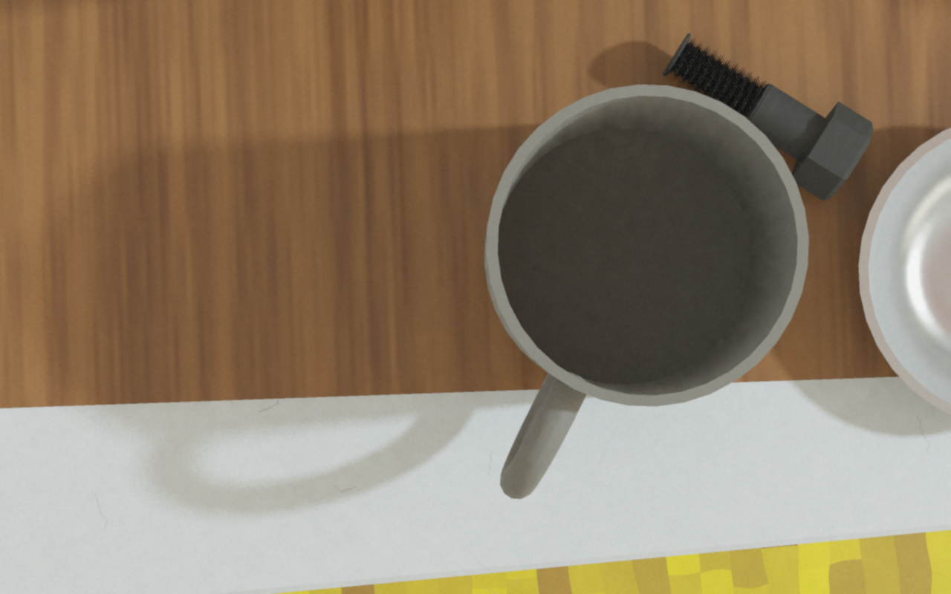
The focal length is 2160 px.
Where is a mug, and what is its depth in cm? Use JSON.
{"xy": [640, 257], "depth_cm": 67.7}
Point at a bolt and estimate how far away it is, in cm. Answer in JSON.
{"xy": [781, 119], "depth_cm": 66.1}
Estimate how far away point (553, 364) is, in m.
0.58
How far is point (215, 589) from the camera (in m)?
0.68
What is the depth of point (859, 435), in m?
0.68
